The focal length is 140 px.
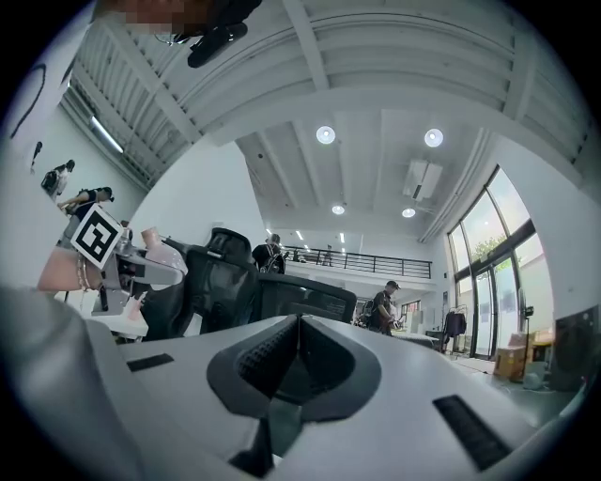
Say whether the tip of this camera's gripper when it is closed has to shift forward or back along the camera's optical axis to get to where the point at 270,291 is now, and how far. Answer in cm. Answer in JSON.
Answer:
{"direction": "forward", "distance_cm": 53.5}

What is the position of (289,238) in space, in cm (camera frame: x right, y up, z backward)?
(-56.2, 31.1, -733.0)

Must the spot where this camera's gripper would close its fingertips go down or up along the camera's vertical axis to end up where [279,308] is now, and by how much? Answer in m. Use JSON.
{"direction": "down", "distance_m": 0.250}

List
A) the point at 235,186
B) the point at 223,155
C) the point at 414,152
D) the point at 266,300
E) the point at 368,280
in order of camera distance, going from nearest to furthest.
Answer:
the point at 266,300
the point at 223,155
the point at 235,186
the point at 414,152
the point at 368,280

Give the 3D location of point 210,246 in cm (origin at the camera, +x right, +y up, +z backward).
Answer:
(-49.3, -1.3, -70.2)

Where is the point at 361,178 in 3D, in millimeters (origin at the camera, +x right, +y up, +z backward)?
(2377, 2560, -5009)

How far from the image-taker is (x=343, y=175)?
5105 mm

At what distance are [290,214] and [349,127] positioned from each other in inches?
186.22

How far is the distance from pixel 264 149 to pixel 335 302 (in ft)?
19.37

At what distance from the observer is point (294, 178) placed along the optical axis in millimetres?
5942

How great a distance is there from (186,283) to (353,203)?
6.64 meters

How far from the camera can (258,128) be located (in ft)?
4.00

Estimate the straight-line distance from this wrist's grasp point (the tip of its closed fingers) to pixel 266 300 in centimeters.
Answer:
61.0

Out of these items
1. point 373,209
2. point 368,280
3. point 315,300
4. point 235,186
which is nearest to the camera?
point 315,300

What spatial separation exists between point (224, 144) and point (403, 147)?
16.351ft

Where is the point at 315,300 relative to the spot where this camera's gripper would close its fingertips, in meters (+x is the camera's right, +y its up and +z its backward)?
(0.069, -0.185, -0.468)

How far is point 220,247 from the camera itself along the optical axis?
699 millimetres

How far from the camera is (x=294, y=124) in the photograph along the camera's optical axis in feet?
12.61

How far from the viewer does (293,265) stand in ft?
21.29

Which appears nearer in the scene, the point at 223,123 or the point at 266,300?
the point at 266,300

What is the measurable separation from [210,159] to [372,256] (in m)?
6.30

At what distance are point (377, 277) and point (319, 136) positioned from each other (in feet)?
17.73

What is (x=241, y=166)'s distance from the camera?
114.66 inches

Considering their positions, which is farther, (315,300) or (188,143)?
(188,143)

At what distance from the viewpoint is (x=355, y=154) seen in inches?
166.87

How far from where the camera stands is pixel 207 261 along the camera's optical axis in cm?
72.5

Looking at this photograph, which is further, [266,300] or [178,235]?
[178,235]
